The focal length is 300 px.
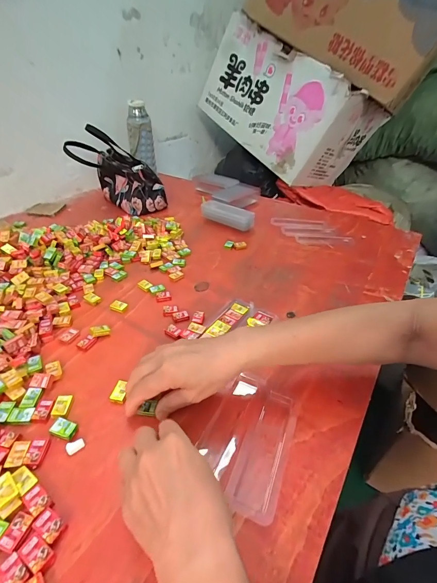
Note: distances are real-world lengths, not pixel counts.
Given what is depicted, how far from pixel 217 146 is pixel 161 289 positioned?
3.093 feet

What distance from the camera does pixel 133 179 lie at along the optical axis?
74.1 centimetres

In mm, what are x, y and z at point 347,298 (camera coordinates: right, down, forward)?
(225, 12, 523)

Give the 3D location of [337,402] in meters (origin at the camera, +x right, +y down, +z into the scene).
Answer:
(0.143, 0.133, 0.359)

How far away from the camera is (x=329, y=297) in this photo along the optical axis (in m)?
0.523

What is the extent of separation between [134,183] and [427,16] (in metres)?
0.713

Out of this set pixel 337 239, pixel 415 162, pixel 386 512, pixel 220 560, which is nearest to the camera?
pixel 220 560

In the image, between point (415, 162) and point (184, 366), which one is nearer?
point (184, 366)

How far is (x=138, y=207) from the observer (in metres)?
0.763

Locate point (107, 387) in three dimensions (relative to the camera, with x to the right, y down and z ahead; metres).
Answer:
(-0.138, 0.119, 0.373)

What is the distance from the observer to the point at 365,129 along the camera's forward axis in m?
0.949

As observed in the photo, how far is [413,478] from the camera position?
69.9 centimetres

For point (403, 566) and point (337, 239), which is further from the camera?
point (337, 239)

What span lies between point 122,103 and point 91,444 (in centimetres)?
104.6

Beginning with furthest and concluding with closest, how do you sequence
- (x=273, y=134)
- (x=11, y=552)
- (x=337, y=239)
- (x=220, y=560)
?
(x=273, y=134), (x=337, y=239), (x=11, y=552), (x=220, y=560)

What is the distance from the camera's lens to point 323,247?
25.92 inches

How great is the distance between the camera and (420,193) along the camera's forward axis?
1.161 m

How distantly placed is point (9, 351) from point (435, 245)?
1.334 m

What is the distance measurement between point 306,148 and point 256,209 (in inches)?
10.34

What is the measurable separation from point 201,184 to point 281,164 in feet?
0.846

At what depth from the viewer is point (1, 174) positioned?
28.66 inches

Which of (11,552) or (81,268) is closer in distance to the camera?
(11,552)

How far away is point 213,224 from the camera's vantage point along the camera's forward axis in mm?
731
